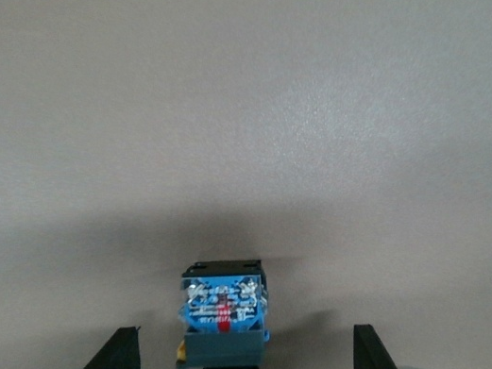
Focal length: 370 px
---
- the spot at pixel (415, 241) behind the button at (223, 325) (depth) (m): 0.027
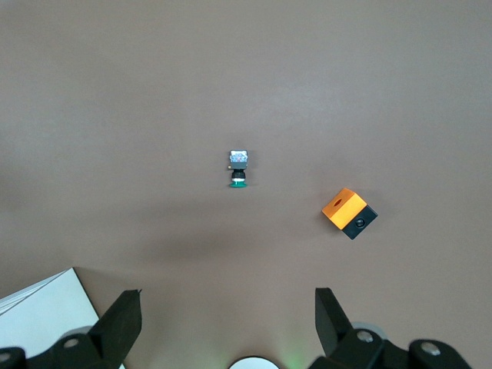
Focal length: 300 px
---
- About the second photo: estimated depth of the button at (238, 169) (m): 0.628
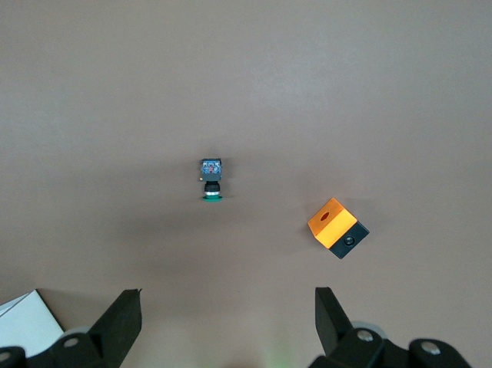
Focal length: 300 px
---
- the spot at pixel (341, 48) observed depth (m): 0.513
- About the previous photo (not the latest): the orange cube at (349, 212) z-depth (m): 0.579
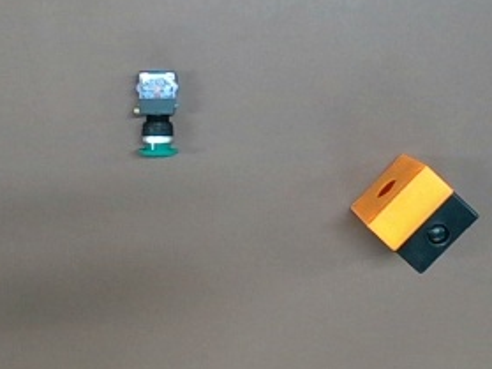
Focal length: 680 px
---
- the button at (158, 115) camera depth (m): 0.623
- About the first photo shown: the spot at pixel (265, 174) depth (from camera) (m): 0.172
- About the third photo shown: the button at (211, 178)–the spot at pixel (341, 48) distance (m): 0.324
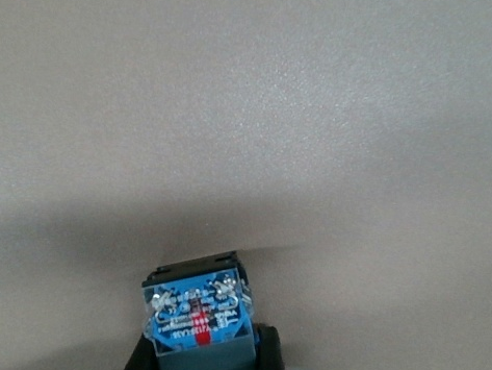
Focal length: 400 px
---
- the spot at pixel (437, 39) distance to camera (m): 0.155
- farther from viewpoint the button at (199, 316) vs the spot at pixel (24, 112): spot at pixel (24, 112)
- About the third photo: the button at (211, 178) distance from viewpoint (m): 0.542
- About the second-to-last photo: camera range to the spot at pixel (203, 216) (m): 0.660
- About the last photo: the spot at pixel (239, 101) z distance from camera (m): 0.153
